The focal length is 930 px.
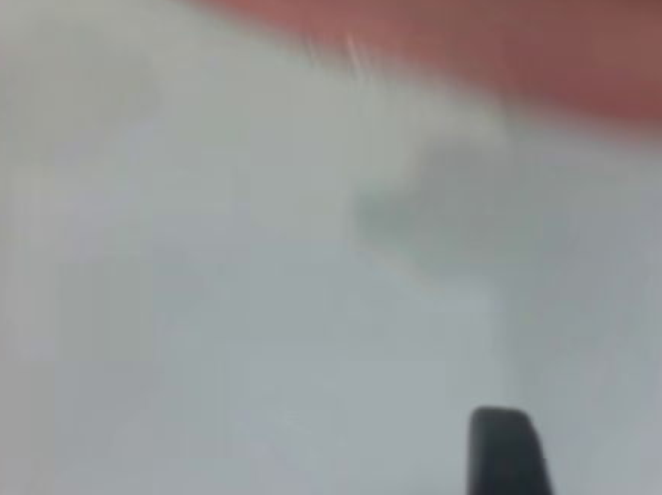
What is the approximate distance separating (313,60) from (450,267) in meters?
0.10

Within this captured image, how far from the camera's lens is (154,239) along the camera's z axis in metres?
0.40

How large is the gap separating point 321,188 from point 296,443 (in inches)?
4.51

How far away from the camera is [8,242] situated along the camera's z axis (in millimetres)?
398

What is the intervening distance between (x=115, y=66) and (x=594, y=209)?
207 mm

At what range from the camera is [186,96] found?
0.39 m

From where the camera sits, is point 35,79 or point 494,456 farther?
point 35,79

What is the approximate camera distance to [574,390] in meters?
0.40

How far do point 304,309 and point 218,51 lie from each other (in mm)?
114

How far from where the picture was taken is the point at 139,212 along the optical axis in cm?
39.4

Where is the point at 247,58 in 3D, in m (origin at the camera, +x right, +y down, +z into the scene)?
(-0.034, -0.078, 0.382)

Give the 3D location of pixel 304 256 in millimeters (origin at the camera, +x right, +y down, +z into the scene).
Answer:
(-11, 4, 394)

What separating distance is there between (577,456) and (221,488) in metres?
0.16

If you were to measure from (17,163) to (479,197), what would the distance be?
0.636 ft

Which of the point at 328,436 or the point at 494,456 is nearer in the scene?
the point at 494,456

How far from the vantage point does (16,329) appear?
40.5cm

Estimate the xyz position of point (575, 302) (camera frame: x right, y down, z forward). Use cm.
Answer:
(10.4, 2.3, 39.4)

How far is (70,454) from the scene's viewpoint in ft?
1.36

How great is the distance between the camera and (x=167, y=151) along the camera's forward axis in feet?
1.28

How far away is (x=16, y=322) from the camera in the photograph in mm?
404
